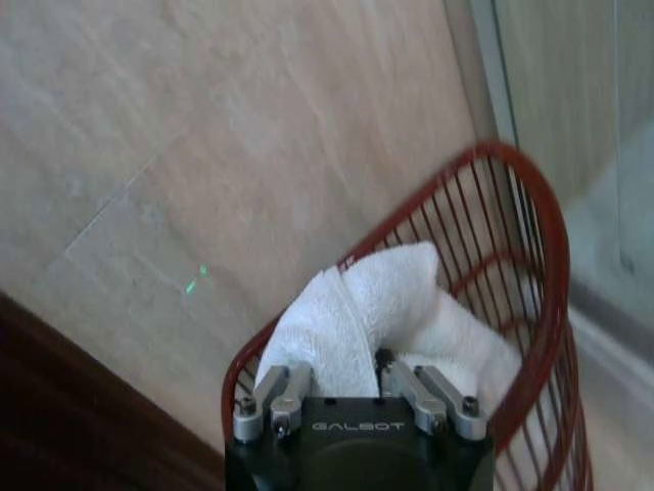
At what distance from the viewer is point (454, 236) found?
388 mm

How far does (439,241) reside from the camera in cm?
38.8

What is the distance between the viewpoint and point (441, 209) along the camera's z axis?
37.0 cm

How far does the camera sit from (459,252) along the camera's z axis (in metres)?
0.396

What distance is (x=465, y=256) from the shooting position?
15.78 inches

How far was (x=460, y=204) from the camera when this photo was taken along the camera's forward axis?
0.371 m
